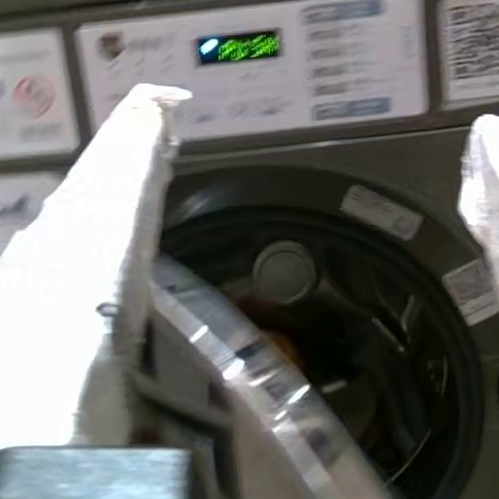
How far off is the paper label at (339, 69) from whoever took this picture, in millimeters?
544
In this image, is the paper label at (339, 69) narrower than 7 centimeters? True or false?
false
